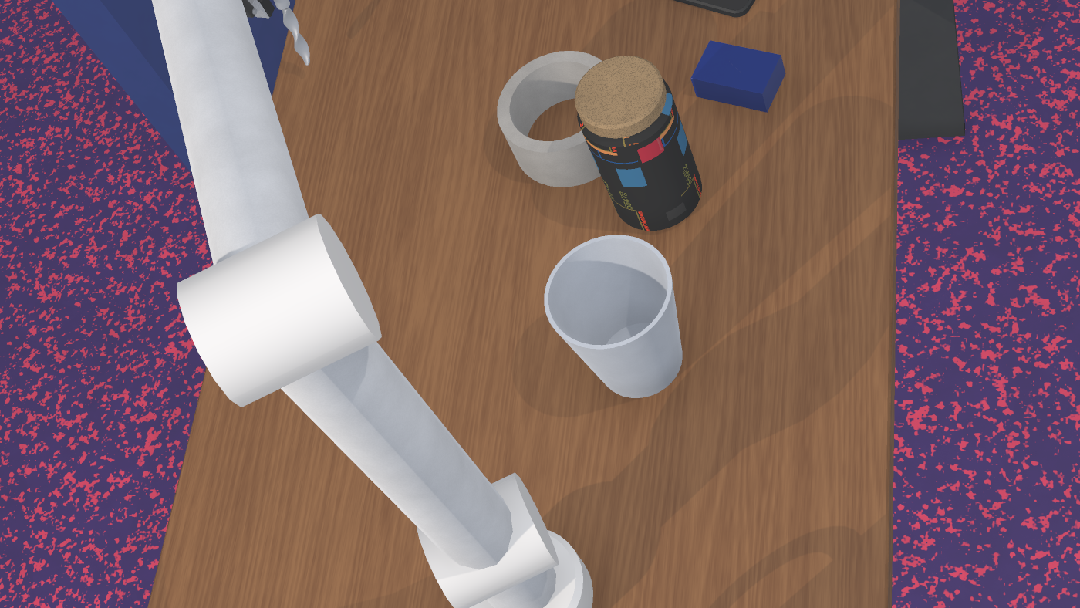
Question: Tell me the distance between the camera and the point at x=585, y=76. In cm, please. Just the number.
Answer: 113.0

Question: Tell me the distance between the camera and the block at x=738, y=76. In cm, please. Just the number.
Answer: 123.4

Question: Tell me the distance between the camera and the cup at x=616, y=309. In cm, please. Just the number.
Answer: 115.8

